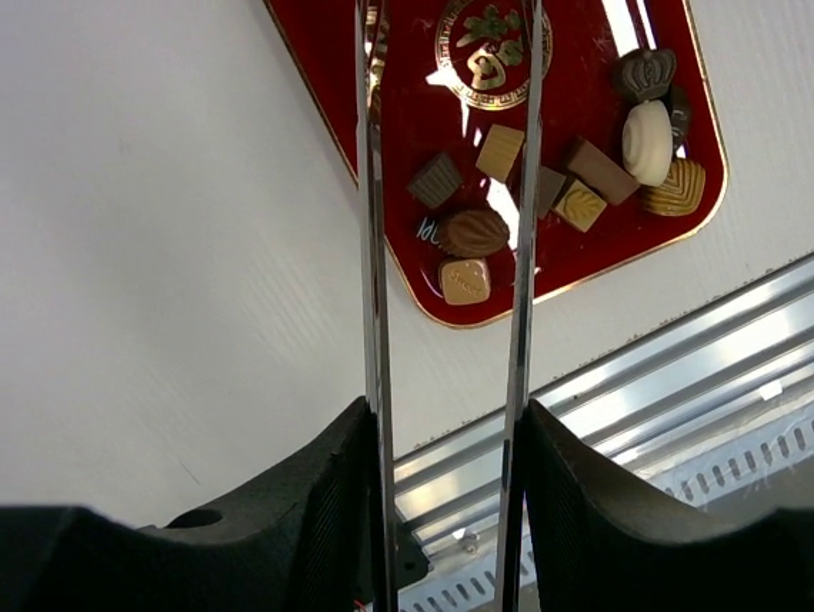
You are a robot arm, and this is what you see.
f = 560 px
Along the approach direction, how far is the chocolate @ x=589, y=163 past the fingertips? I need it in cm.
I'd say 15.1 cm.
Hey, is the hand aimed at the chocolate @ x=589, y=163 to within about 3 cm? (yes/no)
No.
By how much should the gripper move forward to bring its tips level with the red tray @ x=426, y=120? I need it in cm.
17.4 cm from the fingertips.
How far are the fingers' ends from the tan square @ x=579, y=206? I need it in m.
About 0.163 m straight-line.
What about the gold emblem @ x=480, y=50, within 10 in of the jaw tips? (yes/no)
Yes.
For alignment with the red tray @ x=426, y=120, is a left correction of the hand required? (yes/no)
Yes.
